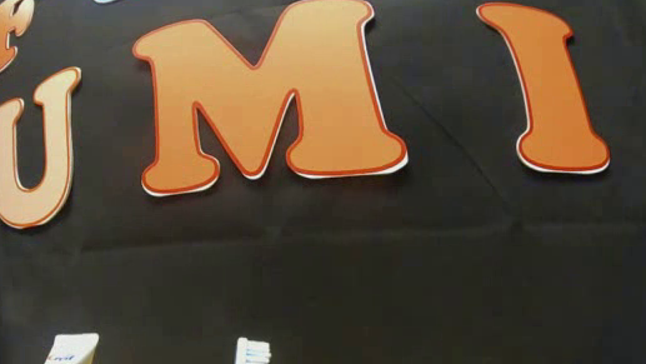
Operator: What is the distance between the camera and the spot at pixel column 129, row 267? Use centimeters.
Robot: 53.1
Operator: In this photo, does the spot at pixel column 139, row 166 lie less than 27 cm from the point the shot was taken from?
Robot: no
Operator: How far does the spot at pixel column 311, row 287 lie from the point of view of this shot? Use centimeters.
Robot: 49.7
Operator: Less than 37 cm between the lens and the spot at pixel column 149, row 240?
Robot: no
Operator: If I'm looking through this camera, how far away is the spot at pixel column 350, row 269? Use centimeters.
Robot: 49.5
